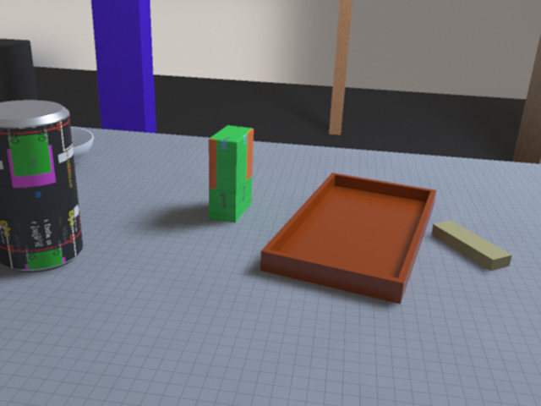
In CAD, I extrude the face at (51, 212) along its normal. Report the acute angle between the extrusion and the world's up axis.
90°.

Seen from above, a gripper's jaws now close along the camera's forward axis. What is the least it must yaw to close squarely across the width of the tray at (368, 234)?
68°.

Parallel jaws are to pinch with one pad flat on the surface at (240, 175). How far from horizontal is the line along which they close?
0°.

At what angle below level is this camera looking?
23°.

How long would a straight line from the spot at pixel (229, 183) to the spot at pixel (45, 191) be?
16.6cm.

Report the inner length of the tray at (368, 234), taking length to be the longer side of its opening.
19.3cm.

